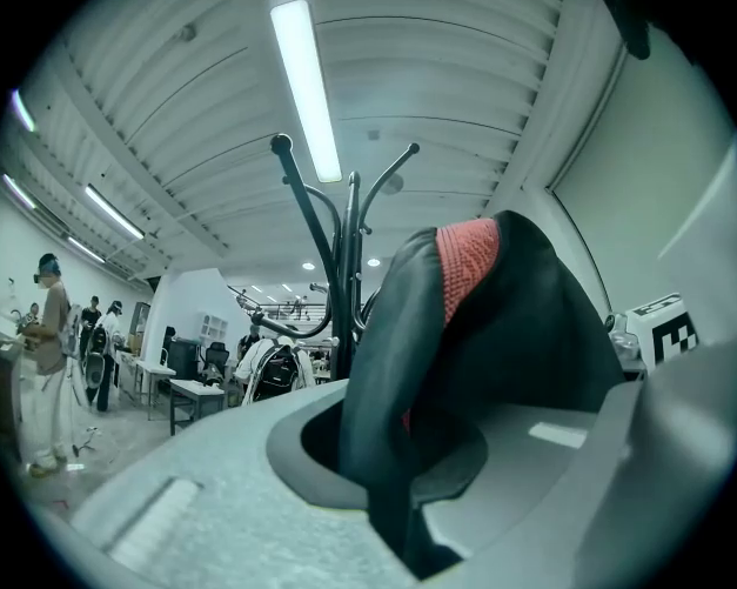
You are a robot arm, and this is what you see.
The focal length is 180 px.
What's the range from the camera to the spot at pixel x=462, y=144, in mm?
1112 mm
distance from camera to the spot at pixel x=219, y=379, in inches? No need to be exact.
98 in
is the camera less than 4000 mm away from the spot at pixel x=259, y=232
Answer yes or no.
yes
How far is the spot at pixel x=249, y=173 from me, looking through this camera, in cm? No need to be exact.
134 cm
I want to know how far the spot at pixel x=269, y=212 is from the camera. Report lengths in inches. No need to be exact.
73 in
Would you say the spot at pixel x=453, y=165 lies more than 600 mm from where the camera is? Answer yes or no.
yes
